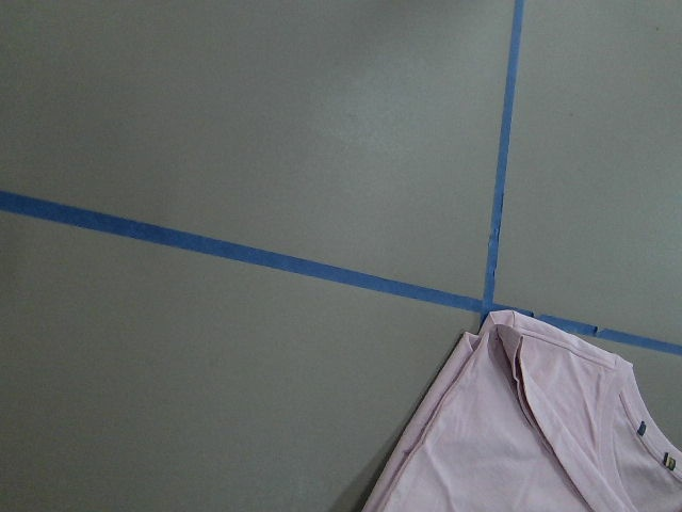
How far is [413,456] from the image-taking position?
34.1 cm

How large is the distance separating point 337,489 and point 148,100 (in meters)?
0.262

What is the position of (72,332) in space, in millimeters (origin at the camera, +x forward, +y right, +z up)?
(258, -140, -38)

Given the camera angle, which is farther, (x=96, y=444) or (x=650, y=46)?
(x=650, y=46)

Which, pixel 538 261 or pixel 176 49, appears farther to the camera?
pixel 538 261

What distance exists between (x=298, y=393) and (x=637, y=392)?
1.041 ft

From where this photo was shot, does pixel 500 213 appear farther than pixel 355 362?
Yes

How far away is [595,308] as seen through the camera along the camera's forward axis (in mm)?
431

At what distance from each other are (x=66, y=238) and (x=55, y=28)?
113 millimetres

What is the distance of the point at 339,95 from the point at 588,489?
37.0 cm

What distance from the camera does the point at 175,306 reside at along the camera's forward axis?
0.915 ft

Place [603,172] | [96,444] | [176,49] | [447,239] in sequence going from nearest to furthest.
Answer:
[96,444] → [176,49] → [447,239] → [603,172]

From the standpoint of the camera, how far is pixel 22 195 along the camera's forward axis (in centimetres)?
25.3

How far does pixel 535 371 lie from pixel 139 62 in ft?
1.149

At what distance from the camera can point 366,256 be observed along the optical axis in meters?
0.336

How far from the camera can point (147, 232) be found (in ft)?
0.908

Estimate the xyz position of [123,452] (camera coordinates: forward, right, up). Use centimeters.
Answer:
(26.3, -11.6, -10.3)

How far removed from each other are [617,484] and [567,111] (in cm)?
32.4

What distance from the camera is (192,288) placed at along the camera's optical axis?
28.4cm

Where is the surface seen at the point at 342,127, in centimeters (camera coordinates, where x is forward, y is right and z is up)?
(33.6, 0.1, 8.9)

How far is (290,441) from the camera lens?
304 millimetres

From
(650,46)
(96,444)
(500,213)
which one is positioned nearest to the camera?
(96,444)

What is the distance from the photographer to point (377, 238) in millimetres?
341
